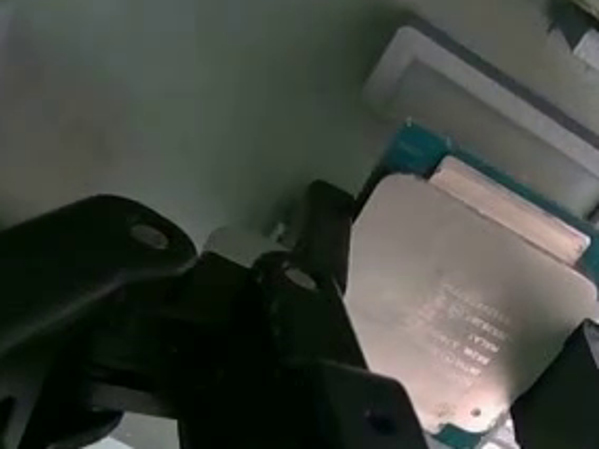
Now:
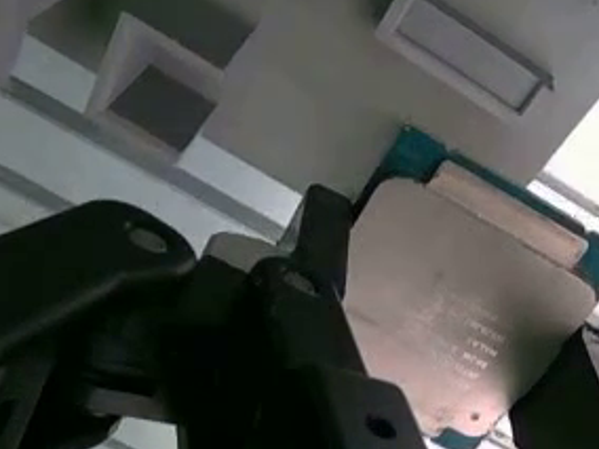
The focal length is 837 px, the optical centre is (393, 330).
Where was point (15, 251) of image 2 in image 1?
on the gripper
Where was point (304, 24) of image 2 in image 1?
hidden
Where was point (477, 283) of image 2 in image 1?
moved
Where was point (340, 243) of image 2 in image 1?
on the gripper
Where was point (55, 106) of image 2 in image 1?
out of view
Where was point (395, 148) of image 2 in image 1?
on the gripper
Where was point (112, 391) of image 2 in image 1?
on the gripper
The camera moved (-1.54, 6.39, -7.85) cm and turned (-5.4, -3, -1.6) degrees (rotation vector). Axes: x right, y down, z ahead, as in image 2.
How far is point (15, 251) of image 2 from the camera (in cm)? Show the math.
In image 1: it moves with the camera, so can't triangulate
Depth ≈ 8.9 cm
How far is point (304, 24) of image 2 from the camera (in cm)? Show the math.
In image 1: hidden, so can't triangulate
Depth ≈ 27.3 cm
